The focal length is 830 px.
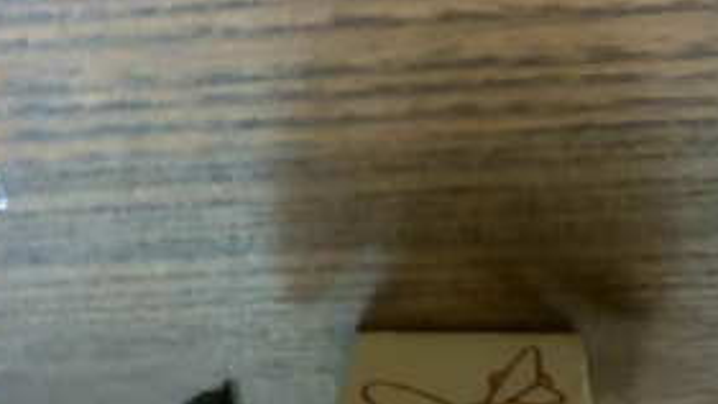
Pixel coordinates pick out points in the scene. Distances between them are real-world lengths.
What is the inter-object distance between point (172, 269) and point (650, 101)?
6.3 centimetres

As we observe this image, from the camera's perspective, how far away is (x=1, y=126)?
10.4cm

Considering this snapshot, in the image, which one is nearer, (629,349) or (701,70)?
(701,70)

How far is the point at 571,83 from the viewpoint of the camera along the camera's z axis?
89 millimetres

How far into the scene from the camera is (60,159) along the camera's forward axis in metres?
0.105

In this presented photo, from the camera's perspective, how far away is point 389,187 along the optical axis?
10.0 centimetres

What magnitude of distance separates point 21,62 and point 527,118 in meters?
0.057

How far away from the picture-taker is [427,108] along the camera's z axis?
93 millimetres

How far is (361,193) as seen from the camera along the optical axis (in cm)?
10.1

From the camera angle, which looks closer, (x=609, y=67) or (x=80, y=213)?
(x=609, y=67)

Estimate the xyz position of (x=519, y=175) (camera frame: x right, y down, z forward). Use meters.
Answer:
(0.019, -0.003, 0.096)

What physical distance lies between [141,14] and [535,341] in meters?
0.061

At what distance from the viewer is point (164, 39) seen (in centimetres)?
9.4

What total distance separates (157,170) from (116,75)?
0.013 meters

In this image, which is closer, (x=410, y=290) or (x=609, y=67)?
(x=609, y=67)

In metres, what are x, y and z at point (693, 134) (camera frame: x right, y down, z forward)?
(0.038, -0.008, 0.090)

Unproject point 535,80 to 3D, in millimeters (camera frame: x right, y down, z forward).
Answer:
(20, -13, 89)

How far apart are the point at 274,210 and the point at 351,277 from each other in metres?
0.013

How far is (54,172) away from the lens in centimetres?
10.6

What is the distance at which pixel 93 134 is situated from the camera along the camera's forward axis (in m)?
0.102

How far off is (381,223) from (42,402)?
6.0 centimetres
